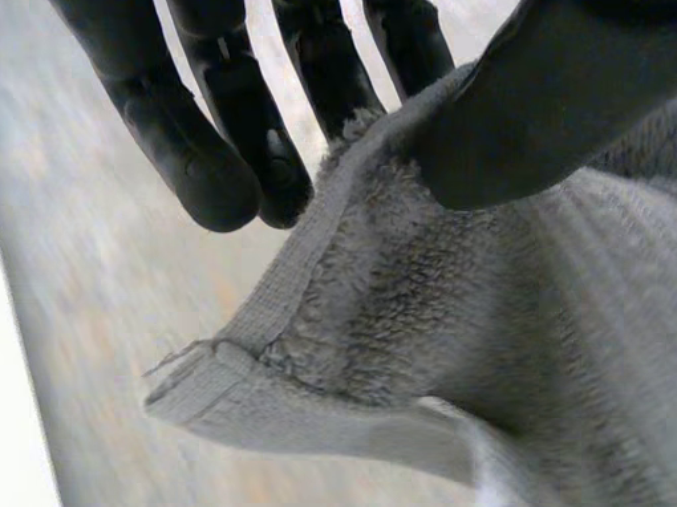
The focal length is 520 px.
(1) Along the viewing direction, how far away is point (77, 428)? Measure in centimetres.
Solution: The camera is 51.3 centimetres from point (77, 428).
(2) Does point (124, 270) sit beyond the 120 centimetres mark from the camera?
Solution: nope
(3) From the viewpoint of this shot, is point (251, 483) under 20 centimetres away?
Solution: nope
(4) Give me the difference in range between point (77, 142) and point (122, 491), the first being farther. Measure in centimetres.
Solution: Close to 10.8 centimetres.
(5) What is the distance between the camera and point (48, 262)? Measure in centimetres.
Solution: I'd estimate 56.5 centimetres.
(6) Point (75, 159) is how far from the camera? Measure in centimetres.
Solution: It's roughly 60.2 centimetres from the lens.
